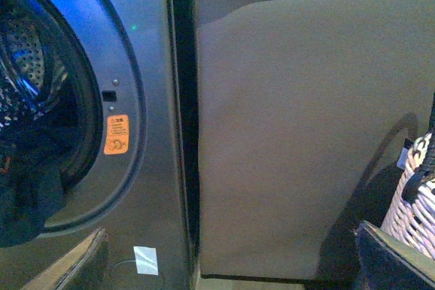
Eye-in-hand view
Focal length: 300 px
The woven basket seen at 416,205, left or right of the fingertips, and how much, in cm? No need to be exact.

Right: 21 centimeters.

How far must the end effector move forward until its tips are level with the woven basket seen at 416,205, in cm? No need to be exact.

17 centimeters.

